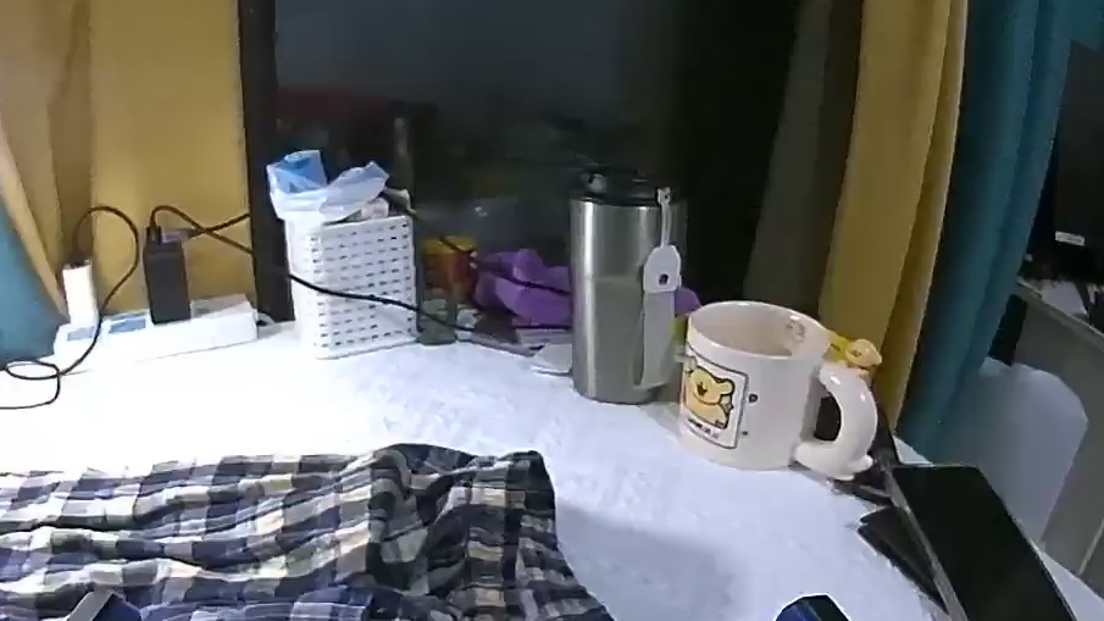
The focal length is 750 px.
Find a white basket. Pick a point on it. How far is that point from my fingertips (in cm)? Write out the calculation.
Where the fingertips would meet: pixel (464, 598), depth ≈ 12.9 cm
White basket: pixel (359, 254), depth ≈ 59.7 cm
Ahead = object depth - fingertip depth = 59.7 - 12.9 = 46.8 cm
Right of the fingertips ≈ -8.1 cm
Down from the fingertips ≈ -14.6 cm
Total distance = √(ahead² + right² + down²) = √(46.8² + (-8.1)² + (-14.6)²) = 49.7 cm
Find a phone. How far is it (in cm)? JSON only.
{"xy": [997, 589], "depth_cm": 30.6}
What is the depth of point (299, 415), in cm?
54.2
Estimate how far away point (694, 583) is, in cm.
36.4
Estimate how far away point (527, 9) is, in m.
0.68
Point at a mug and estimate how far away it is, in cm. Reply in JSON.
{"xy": [753, 370], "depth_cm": 42.7}
